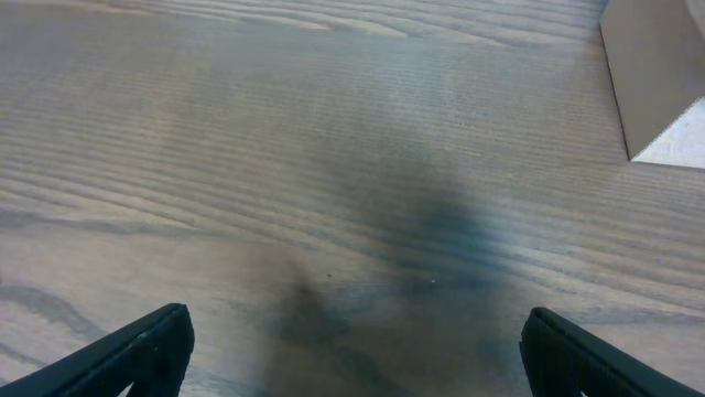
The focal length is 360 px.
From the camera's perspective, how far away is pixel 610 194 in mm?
223

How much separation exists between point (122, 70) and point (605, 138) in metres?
0.407

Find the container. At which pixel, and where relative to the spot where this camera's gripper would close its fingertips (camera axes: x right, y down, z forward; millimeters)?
[655,76], offset (181, -107, 118)

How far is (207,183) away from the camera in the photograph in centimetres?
25.1

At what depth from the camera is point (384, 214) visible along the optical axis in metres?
0.227

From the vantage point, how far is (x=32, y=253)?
0.231m

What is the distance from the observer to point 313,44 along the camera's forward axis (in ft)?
1.078

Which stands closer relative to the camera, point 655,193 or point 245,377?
point 245,377

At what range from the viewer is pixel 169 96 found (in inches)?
11.97

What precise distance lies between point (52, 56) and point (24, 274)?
0.245 meters

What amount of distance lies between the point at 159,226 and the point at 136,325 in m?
0.178

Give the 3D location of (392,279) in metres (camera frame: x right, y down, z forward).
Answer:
(0.021, 0.046, 0.205)

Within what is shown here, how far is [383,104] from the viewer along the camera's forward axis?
0.280 meters

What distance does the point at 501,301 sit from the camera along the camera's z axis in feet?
0.634

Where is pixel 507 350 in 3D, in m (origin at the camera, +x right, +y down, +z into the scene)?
(0.076, 0.077, 0.180)

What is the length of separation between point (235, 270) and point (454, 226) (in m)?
0.135

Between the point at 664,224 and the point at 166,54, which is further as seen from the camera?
the point at 166,54

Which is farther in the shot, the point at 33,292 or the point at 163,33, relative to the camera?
the point at 163,33
